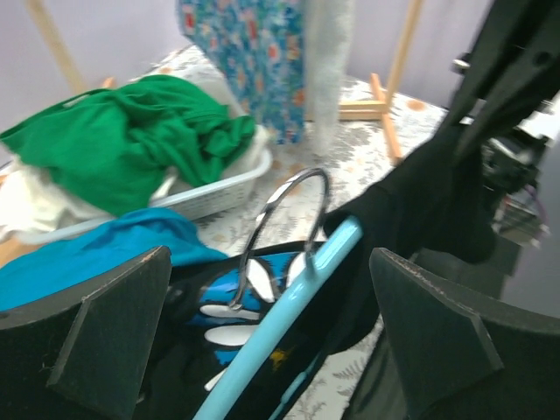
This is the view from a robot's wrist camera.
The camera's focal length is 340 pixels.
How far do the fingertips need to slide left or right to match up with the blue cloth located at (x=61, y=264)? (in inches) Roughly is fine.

Left by 9 inches

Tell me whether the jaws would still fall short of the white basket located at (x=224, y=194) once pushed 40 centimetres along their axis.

Nope

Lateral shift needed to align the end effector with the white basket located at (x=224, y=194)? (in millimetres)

Left by 72 millimetres

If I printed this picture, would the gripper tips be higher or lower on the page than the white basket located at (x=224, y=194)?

Lower

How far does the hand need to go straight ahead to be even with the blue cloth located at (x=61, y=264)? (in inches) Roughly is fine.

4 inches

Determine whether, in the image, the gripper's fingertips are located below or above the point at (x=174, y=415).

Above

